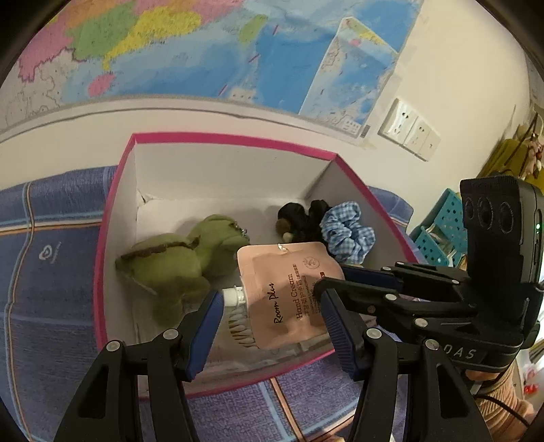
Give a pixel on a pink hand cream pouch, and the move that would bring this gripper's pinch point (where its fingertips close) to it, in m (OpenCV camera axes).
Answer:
[288, 292], offset (0.010, 0.000, 0.000)

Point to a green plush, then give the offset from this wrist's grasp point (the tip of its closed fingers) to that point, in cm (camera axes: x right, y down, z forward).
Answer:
[170,261], offset (-8.2, -1.6, 2.2)

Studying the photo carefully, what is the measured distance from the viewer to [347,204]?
26.4 centimetres

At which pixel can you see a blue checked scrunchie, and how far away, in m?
(347,233), 0.245 m

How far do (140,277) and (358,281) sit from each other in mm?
165

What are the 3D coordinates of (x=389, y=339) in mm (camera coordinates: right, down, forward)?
(47, 40, 67)

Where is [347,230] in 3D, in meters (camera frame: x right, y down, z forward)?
(0.094, -0.010, 0.248)

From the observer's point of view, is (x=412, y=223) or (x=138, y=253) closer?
(x=138, y=253)

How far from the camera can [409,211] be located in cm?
52.3

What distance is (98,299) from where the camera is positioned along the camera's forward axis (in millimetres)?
78

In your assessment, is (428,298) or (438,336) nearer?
(438,336)

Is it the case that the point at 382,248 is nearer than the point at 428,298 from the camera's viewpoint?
No

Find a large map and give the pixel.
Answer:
(204, 44)

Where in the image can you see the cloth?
(44,271)

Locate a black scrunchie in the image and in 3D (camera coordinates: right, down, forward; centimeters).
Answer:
(301, 219), at (3.9, -2.6, 28.2)

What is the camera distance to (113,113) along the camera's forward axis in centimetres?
16.5

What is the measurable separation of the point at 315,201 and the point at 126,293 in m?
0.259

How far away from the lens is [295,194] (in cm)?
35.2

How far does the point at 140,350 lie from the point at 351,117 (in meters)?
0.383

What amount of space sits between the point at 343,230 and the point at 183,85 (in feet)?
0.870

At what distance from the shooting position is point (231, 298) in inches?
4.74

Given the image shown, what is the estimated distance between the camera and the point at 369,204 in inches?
10.27

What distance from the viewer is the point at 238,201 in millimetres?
311
